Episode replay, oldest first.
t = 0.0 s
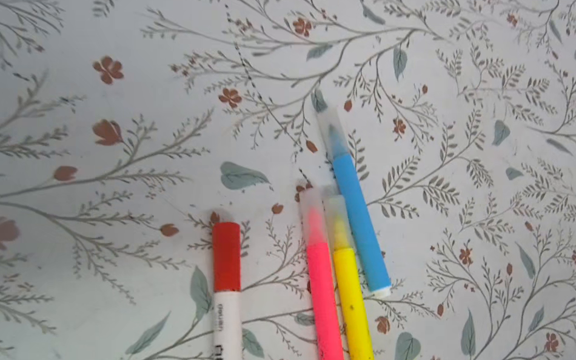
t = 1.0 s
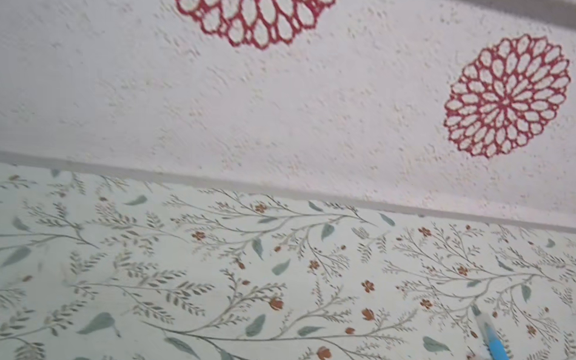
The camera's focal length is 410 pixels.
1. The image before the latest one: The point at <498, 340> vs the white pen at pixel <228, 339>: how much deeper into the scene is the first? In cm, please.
6.2
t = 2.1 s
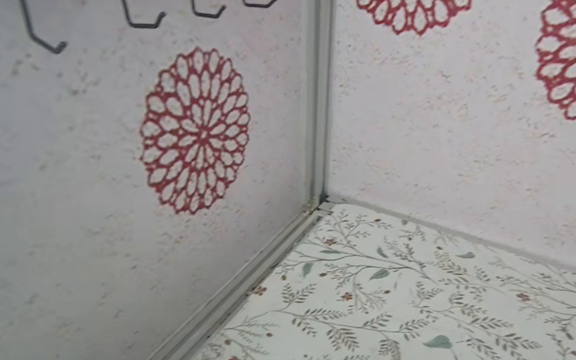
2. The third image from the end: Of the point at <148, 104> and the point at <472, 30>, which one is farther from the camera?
point at <472, 30>
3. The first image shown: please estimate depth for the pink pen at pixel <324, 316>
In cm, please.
24.9
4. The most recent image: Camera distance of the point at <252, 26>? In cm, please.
50.5
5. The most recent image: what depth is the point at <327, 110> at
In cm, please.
66.4
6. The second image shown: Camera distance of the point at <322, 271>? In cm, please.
48.5
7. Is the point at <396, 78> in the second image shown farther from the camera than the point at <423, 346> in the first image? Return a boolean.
true
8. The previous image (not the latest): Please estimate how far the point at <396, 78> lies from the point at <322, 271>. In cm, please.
25.1
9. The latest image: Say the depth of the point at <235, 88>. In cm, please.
50.4
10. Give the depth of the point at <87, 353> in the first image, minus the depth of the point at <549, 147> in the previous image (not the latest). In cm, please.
-37.8
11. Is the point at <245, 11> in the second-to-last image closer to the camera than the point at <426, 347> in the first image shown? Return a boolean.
false
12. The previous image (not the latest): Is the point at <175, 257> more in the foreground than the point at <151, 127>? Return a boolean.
true
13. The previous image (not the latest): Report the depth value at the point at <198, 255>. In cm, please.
47.8
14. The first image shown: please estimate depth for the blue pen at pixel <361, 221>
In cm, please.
28.2
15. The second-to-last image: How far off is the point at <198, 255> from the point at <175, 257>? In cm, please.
2.5
